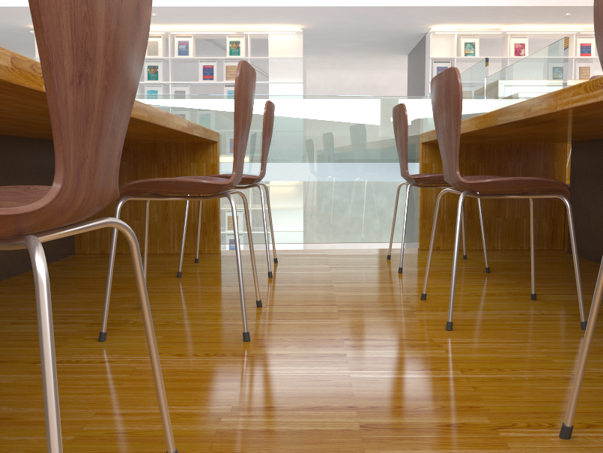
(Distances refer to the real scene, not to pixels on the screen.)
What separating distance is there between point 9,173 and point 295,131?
4.63ft

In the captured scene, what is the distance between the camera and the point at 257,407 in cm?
119

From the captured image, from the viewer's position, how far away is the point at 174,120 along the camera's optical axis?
225cm

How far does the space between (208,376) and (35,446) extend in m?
0.41

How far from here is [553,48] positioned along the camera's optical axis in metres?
3.65

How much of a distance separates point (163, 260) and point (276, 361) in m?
1.74

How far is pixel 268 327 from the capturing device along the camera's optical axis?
1.79 meters

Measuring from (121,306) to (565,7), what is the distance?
750cm

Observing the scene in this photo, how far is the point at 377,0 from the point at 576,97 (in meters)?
6.91

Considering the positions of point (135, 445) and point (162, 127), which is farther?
point (162, 127)

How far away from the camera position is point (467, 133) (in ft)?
8.10

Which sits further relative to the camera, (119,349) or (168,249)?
(168,249)

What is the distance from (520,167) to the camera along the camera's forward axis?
3441 millimetres

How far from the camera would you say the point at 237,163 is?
1.73 metres

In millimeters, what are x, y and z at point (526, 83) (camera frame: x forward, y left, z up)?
(4115, -1393, 884)

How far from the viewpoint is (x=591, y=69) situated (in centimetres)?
918

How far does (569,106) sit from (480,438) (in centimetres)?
79

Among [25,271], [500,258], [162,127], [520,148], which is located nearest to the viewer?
[162,127]

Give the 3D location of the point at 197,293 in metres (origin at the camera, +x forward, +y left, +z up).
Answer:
(2.28, 0.36, -0.23)

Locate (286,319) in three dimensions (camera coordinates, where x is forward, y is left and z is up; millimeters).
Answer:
(1890, 43, -264)

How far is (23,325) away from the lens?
183 cm

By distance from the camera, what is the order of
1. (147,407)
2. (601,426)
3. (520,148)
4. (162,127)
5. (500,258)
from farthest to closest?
(520,148)
(500,258)
(162,127)
(147,407)
(601,426)

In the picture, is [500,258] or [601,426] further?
[500,258]
